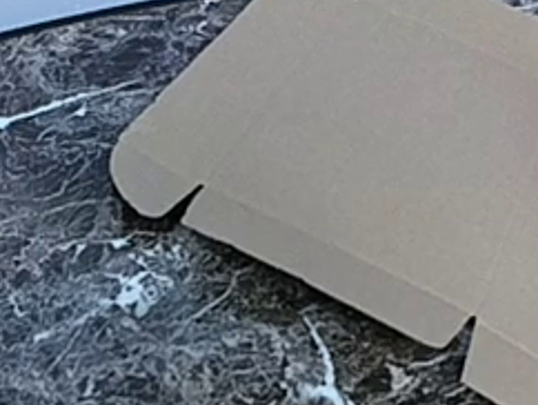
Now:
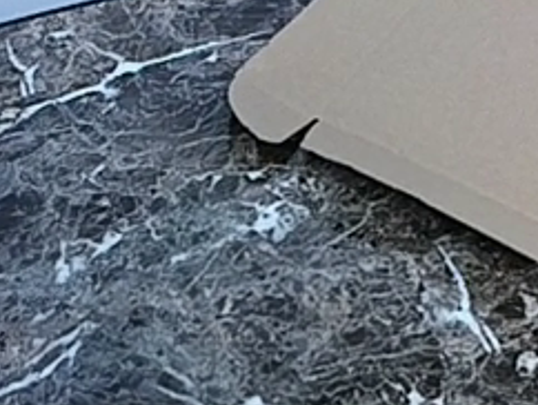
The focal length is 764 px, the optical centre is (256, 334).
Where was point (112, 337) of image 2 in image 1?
out of view
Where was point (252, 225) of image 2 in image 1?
[115, 299]
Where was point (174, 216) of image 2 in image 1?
[37, 291]
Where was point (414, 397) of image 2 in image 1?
out of view
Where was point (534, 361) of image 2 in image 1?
out of view
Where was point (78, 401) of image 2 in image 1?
out of view
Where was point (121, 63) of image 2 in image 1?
out of view
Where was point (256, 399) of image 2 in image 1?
out of view
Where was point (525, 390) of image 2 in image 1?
out of view
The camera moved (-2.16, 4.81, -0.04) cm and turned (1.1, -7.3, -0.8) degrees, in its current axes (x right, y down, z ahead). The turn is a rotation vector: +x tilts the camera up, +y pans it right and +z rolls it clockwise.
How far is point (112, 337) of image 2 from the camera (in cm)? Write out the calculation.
In image 1: out of view, so can't triangulate
Estimated depth ≈ 38.1 cm
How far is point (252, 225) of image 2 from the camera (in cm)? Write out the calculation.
In image 1: (115, 299)
Lens distortion: small
Without the rotation = (115, 299) rotated by (-1.1, 7.3, 0.8) degrees = (214, 313)
Parallax in y = 313 - 225 = 88 px
Pixels from centre = 313 - 334 = -21 px
Depth = (focal length · move down - pixels from centre · move ahead) / parallax = (764 · 4.81 - (-21) · (-0.04)) / 88 = (3674.84 - 0.84) / 88 = 3674 / 88 = 41.8 cm
